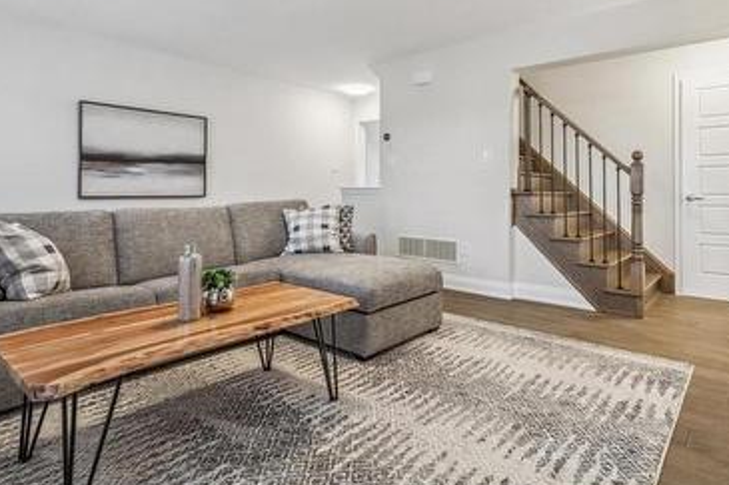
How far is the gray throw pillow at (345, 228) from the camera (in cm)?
346.1
